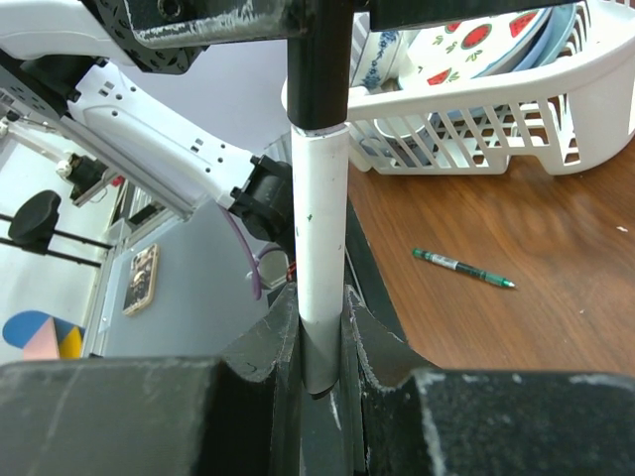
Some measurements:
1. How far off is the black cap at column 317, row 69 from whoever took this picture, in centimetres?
About 7.2 centimetres.
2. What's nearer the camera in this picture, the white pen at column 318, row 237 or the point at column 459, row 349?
The white pen at column 318, row 237.
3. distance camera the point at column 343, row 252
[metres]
About 0.101 metres.
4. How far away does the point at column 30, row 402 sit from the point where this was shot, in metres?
About 0.032 metres.
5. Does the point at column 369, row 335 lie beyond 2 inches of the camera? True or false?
True.
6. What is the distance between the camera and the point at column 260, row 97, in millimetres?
About 706 millimetres.
